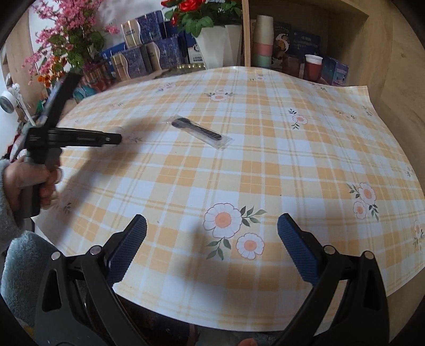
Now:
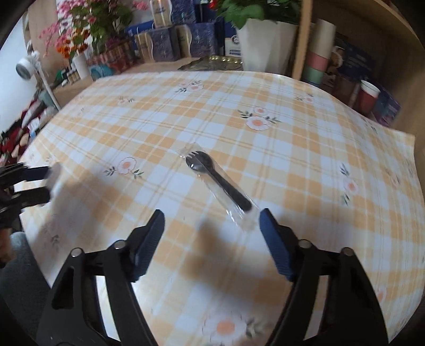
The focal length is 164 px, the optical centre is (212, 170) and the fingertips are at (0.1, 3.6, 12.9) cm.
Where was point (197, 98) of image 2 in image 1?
[172, 92]
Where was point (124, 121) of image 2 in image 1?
[119, 117]
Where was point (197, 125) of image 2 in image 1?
[176, 106]
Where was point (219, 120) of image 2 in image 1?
[191, 100]
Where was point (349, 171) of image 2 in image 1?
[296, 111]
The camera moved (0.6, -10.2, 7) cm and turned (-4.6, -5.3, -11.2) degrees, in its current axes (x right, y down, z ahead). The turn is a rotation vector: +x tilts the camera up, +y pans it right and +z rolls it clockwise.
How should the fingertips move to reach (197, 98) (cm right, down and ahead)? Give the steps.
Same point in image 1: (172, 92)
Lens distortion: too large to triangulate
Estimated depth ≈ 30.1 cm
Right of the camera ≈ -3.1 cm
Down from the camera ≈ -14.3 cm
Offset = (right, down, depth) − fingertips = (-3.1, -14.3, 30.1) − (0.1, 3.6, 12.9) = (-3.2, -17.9, 17.2) cm
Between the fingers? no
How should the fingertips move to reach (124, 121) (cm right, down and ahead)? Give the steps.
Same point in image 1: (119, 117)
Lens distortion: too large to triangulate
Estimated depth ≈ 27.3 cm
Right of the camera ≈ -17.1 cm
Down from the camera ≈ -9.4 cm
Offset = (right, down, depth) − fingertips = (-17.1, -9.4, 27.3) − (0.1, 3.6, 12.9) = (-17.2, -13.0, 14.4) cm
Between the fingers? no
